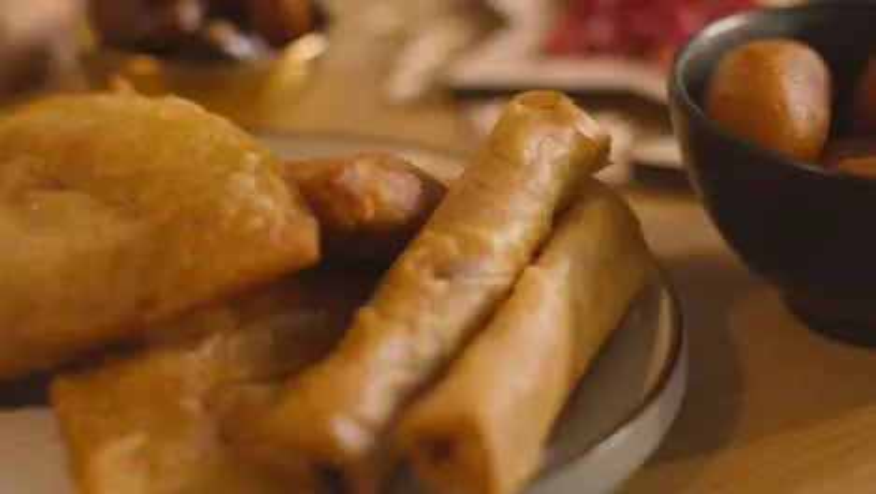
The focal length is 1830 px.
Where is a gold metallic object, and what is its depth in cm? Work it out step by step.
Location: (216, 79)
Opposite edges: (85, 72), (306, 83)
Apparent size = √((306 - 85)² + (83 - 72)²) = 221 px
Real size ≈ 10.0 cm
Depth = focal length · real size / apparent size = 1830 · 10.0 / 221 = 82.8 cm
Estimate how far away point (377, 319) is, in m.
0.546
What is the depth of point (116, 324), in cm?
55.8
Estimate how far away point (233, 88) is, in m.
0.822
